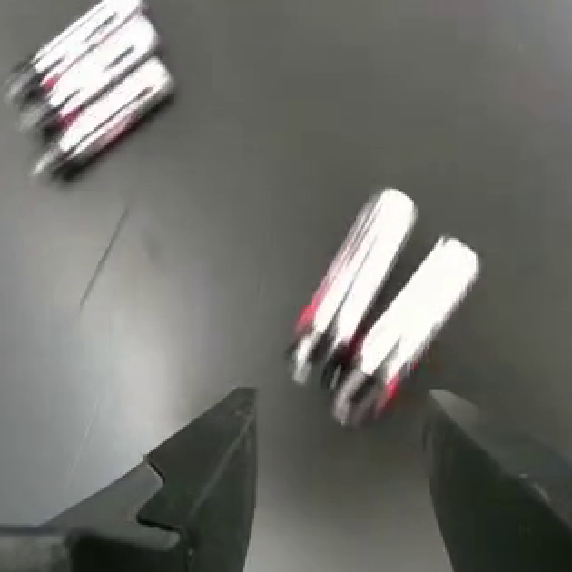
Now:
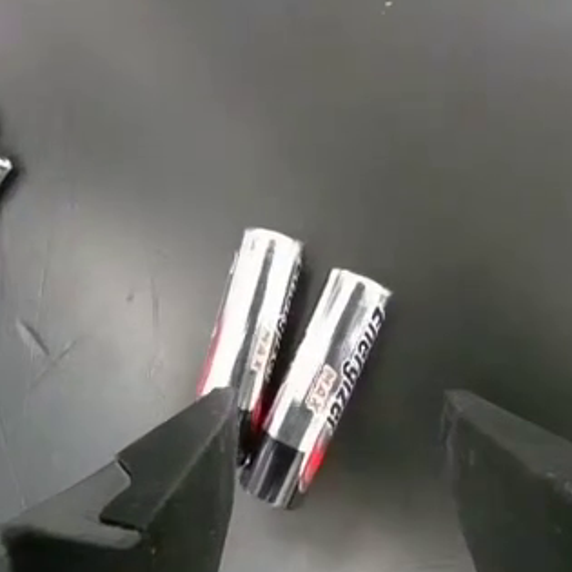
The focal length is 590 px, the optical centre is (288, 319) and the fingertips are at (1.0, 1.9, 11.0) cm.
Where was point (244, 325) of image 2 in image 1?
[353, 276]
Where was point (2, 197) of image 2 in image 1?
[154, 115]
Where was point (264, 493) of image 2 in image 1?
[343, 410]
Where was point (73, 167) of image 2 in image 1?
[218, 99]
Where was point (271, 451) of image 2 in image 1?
[358, 376]
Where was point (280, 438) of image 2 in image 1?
[365, 370]
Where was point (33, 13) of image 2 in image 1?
out of view
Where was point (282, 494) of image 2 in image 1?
[359, 413]
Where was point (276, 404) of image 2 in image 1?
[367, 343]
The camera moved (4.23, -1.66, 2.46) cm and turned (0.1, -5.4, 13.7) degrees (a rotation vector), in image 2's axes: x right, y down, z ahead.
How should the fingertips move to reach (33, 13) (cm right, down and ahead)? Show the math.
In image 1: out of view, so can't triangulate
Depth: about 15.1 cm
Right of the camera = (x - centre x) * depth / focal length = (33 - 288) * 15.1 / 590 = -6.5 cm
Down from the camera = (y - centre y) * depth / focal length = (13 - 319) * 15.1 / 590 = -7.8 cm
Offset = (right, down, depth) - fingertips = (-6.5, -7.8, 15.1) - (1.0, 1.9, 11.0) = (-7.5, -9.7, 4.1) cm
Between the fingers? no
